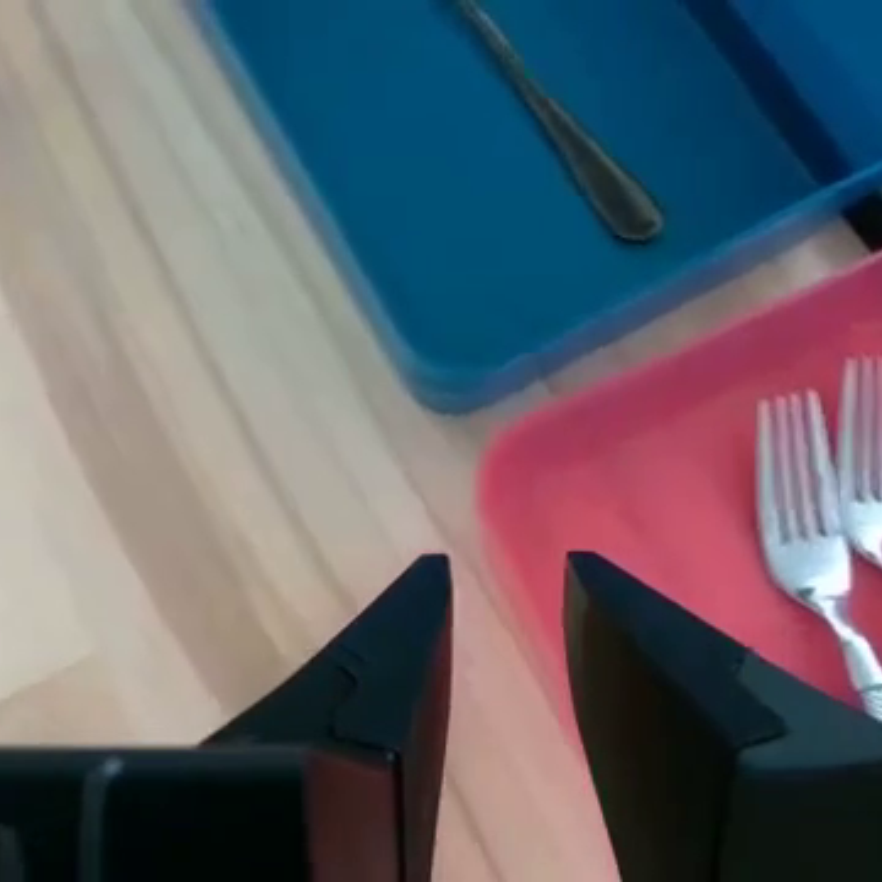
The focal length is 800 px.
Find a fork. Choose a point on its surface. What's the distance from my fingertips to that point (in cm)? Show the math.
Where the fingertips would meet: at (519, 581), depth ~ 10.9 cm
Fork: at (802, 542), depth ~ 24.9 cm
Ahead = object depth - fingertip depth = 24.9 - 10.9 = 14.0 cm
Right of the fingertips ~ 10.3 cm
Down from the fingertips ~ 1.2 cm
Straight-line distance = sqrt(ahead**2 + right**2 + down**2) = sqrt(14.0**2 + 10.3**2 + 1.2**2) = 17.4 cm
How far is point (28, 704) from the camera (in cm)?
22.8
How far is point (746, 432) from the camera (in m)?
0.262
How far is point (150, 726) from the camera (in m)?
0.229
